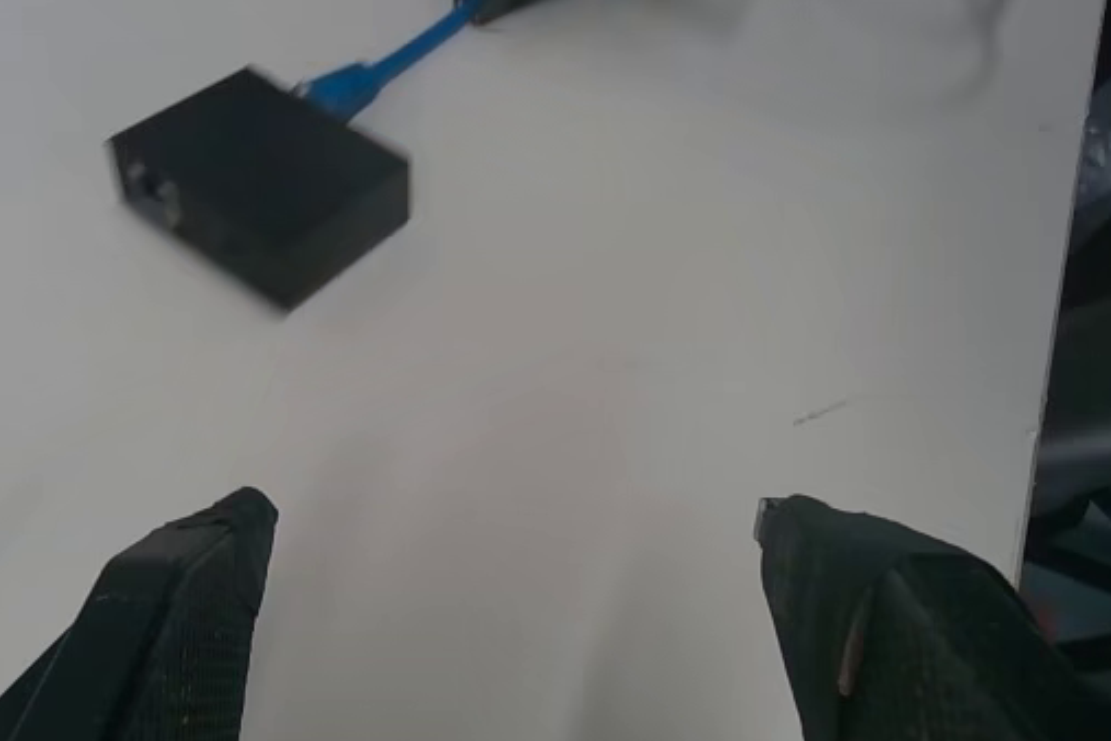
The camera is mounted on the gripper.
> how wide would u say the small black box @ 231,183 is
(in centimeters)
6.9cm
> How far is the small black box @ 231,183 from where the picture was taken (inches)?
8.9in
